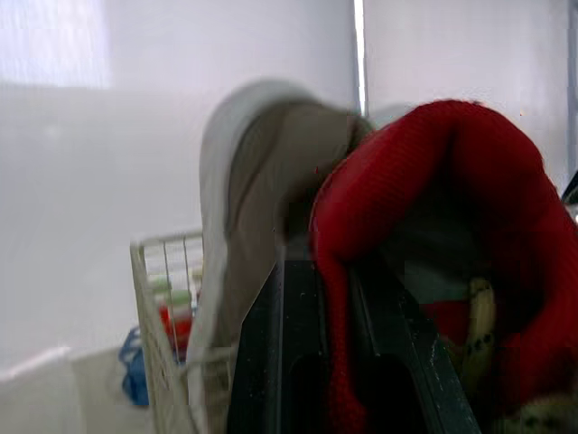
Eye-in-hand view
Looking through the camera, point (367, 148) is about 7.2 centimeters away.
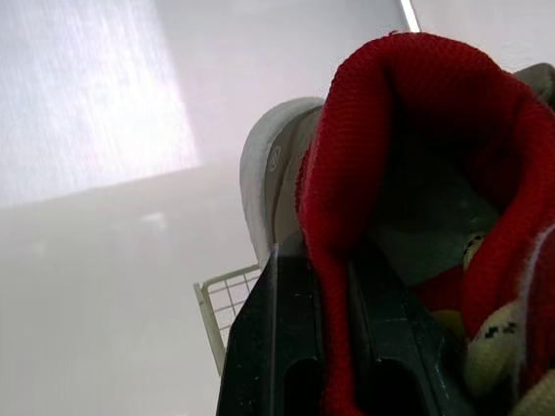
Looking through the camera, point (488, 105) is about 7.0 centimeters away.
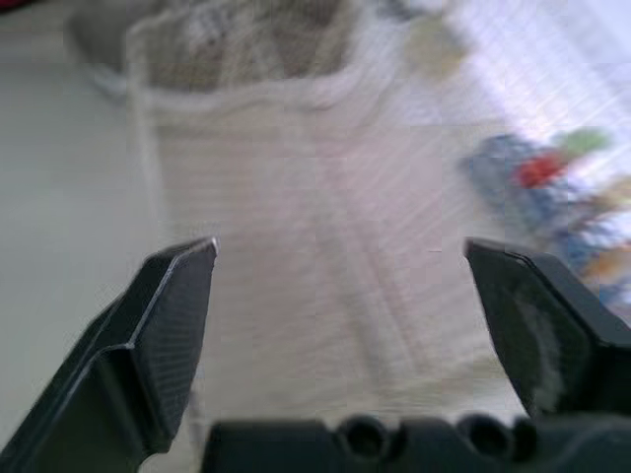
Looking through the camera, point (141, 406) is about 6.5 centimeters away.
